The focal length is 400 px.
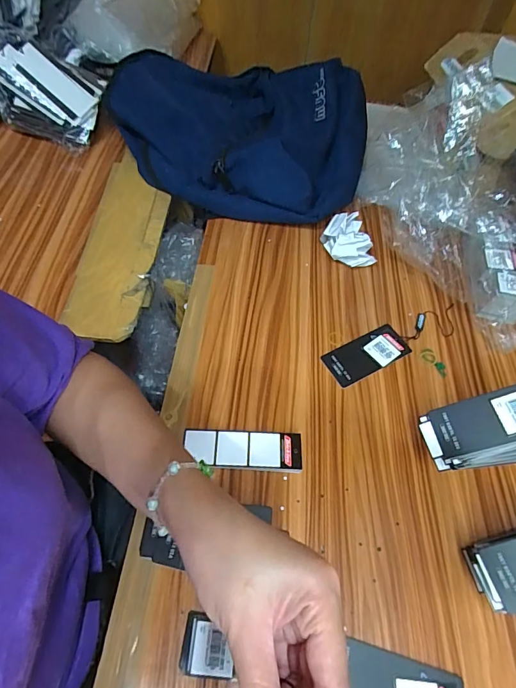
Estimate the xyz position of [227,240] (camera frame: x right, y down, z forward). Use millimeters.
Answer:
(-45, -154, 593)

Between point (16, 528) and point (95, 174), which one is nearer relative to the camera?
point (16, 528)

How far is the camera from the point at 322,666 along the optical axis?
6.78 inches

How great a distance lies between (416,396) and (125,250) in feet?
1.41

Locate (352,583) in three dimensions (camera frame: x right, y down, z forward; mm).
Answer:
(85, 215, 359)

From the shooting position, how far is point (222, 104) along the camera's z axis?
726 millimetres

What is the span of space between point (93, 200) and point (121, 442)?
477 mm

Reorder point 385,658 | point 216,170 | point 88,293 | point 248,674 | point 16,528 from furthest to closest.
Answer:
point 216,170 > point 88,293 > point 385,658 > point 16,528 > point 248,674

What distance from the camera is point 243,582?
7.56 inches

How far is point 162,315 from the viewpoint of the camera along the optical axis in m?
0.65

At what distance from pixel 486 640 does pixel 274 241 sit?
51.0 centimetres

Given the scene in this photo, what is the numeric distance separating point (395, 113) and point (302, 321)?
0.55m

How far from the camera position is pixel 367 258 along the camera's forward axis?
1.875 ft

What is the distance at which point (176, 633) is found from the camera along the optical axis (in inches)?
13.05

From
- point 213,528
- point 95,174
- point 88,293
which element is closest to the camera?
point 213,528

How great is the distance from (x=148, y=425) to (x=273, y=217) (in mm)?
413

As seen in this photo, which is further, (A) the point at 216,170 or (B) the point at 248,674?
(A) the point at 216,170

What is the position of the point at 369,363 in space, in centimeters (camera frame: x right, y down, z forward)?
(13.6, 2.4, 48.8)

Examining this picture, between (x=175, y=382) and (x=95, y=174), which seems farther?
(x=95, y=174)

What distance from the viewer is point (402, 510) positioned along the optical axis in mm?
398

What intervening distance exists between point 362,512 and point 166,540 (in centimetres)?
18.8

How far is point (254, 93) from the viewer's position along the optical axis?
2.388 feet

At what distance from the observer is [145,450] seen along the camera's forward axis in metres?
0.26
